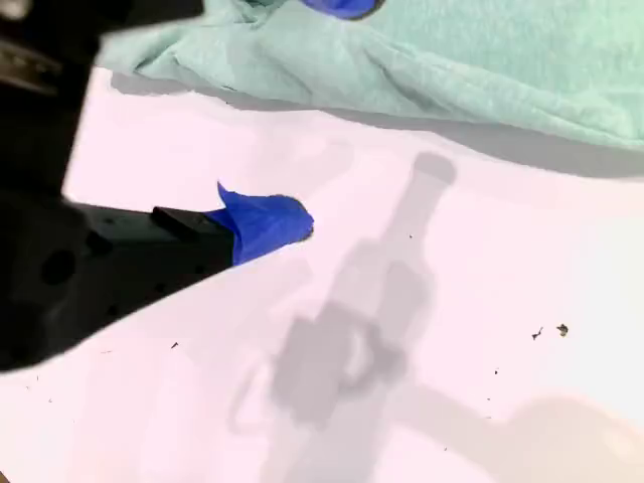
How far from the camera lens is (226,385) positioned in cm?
21.1

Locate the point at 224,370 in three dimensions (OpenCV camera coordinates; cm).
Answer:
(-5.8, 7.5, 21.4)

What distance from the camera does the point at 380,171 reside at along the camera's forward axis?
196 mm

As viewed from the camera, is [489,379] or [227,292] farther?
[227,292]

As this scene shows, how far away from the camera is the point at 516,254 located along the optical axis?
160 millimetres

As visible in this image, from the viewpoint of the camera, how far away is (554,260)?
0.15 m

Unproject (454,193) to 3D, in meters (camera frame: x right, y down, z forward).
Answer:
(0.045, -0.018, 0.176)

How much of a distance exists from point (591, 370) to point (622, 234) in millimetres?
49

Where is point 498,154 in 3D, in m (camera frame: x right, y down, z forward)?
(0.060, -0.034, 0.171)

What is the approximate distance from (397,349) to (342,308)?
0.102 feet

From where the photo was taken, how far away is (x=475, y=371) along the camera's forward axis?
0.16 meters

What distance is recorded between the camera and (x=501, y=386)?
0.500 feet

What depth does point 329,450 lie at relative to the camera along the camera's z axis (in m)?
0.18

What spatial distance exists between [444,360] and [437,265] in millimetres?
40

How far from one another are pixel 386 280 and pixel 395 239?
0.064 ft

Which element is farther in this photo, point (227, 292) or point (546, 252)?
point (227, 292)

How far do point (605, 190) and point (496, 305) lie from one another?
0.06 metres

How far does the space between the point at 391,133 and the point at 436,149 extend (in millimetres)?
24

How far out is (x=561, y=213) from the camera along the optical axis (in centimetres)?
15.6

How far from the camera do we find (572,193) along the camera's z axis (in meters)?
0.15
